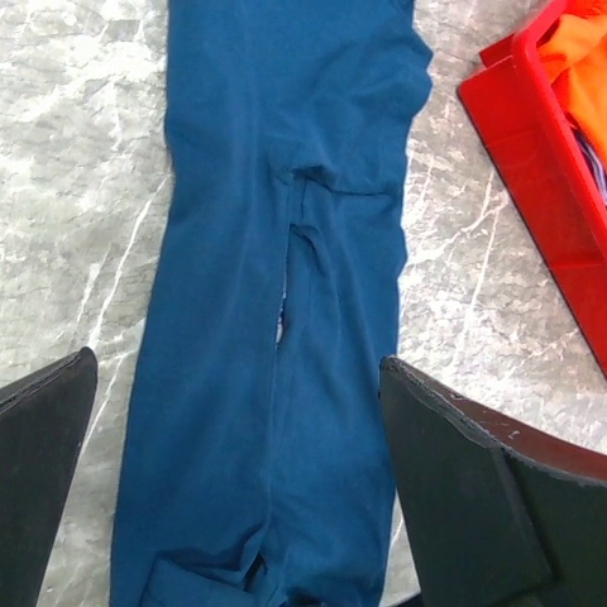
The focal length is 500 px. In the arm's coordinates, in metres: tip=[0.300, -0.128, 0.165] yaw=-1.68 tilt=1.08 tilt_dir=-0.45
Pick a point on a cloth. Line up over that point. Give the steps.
Cloth: at (258, 479)
Spot straight below the gripper: (102, 360)
Error right in the picture ≈ 0.097 m
Error up in the picture ≈ -0.074 m
Picture right, in the arm's axes = (cos(yaw), sin(yaw)) = (cos(-1.68), sin(-1.68)) = (-0.109, -0.994)
Picture up, in the arm's axes = (-sin(yaw), cos(yaw)) = (0.994, -0.109)
Move = error right × picture right + error up × picture up = 0.097 × (-0.109, -0.994) + (-0.074) × (0.994, -0.109) = (-0.084, -0.088) m
Goal = tip + move = (0.300, -0.128) + (-0.084, -0.088) = (0.216, -0.216) m
Distance to move = √((-0.084)² + (-0.088)²) = 0.122 m
Already lined up (within 0.02 m)? 0.122 ≥ 0.02, so no
